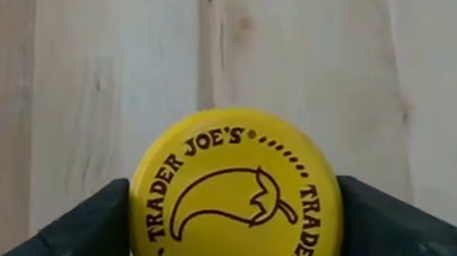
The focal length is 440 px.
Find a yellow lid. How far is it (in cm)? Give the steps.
Position in the image: (236, 212)
Endpoints: (132, 218), (341, 218)
Span in pixels = 341 - 132 = 209 px
True span ~ 4.5 cm
Depth = focal length * true span / span in pixels = 440 * 4.5 / 209 = 9.5 cm
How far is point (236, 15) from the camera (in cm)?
21.8
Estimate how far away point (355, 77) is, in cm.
21.1
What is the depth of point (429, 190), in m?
0.201
